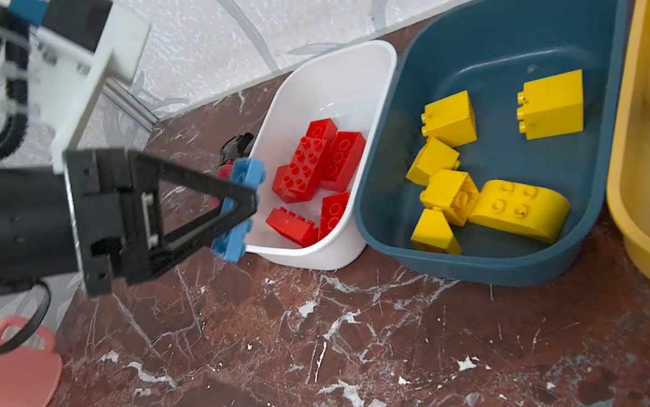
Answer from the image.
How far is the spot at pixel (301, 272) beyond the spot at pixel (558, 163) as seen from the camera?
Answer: 81 millimeters
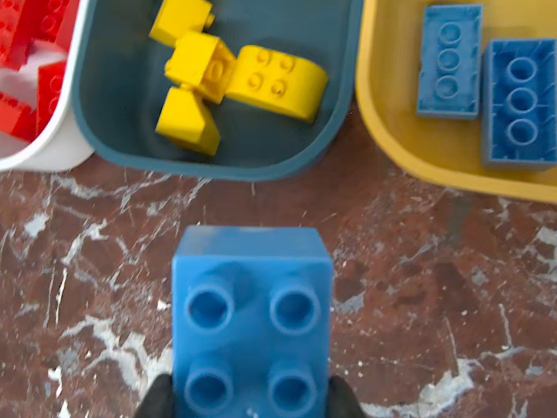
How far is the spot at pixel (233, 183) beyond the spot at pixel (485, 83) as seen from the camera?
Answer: 41 millimeters
